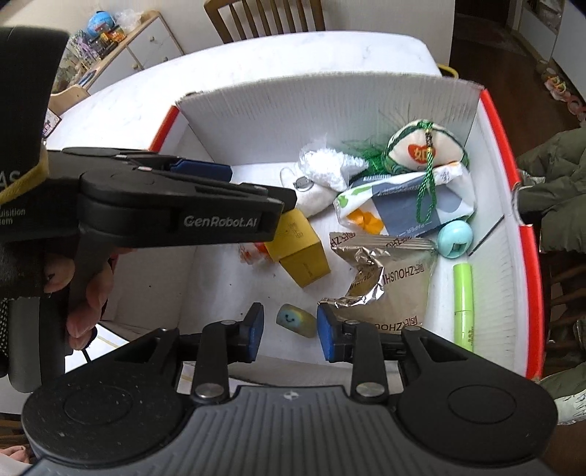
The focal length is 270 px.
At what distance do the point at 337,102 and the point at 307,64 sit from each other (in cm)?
23.3

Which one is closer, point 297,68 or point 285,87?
point 285,87

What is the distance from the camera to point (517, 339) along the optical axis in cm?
10.7

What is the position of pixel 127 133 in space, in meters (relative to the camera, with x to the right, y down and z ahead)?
(-0.329, -0.227, 0.426)

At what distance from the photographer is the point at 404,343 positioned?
0.270 feet

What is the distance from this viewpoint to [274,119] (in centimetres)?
22.5

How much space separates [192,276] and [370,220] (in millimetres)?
171

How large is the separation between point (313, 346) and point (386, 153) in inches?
6.75

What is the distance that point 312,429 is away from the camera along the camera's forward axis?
1.79 inches

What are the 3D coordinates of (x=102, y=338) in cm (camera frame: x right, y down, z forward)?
(-22.7, 10.6, 25.0)

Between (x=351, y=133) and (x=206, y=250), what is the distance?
174 millimetres

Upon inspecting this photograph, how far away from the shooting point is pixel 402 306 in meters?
0.162

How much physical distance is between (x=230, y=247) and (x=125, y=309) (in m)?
0.114

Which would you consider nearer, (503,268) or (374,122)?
(503,268)

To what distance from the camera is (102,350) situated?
24.5cm

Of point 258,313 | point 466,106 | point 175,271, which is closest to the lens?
point 258,313

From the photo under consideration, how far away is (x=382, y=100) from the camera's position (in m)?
0.186

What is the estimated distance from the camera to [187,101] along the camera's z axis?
213mm

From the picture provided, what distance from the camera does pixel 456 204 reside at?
0.182 m

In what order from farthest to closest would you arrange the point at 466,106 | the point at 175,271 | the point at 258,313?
the point at 175,271, the point at 466,106, the point at 258,313

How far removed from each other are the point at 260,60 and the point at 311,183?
32.5cm

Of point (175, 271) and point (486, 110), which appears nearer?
point (486, 110)

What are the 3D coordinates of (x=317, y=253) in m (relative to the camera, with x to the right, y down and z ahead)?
(0.015, 0.003, 0.181)
